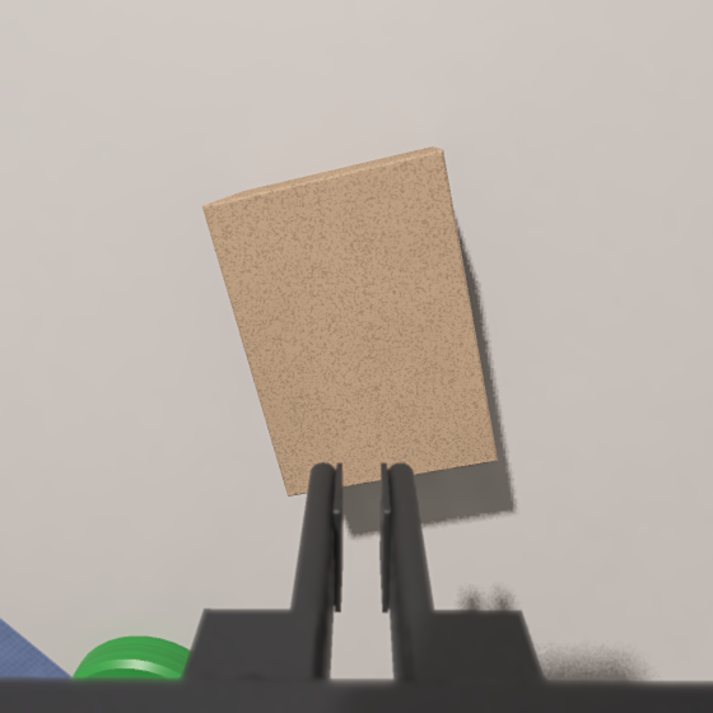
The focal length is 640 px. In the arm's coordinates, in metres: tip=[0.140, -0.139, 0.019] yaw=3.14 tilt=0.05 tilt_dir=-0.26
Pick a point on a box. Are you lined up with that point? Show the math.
Box: at (357, 318)
Spot straight below the gripper: (375, 360)
Gap right in the picture ≈ -0.007 m
Gap up in the picture ≈ 0.015 m
Picture right, in the arm's axes = (cos(yaw), sin(yaw)) = (cos(3.14), sin(3.14)) = (-1.000, 0.002)
Picture up, in the arm's axes = (-sin(yaw), cos(yaw)) = (-0.002, -1.000)
Move = gap right × picture right + gap up × picture up = -0.007 × (-1.000, 0.002) + 0.015 × (-0.002, -1.000) = (0.007, -0.015) m
Goal = tip + move = (0.140, -0.139) + (0.007, -0.015) = (0.147, -0.154) m
Length of the move = √(0.007² + (-0.015)²) = 0.017 m
Lined up (within 0.02 m)? 0.017 < 0.02, so yes
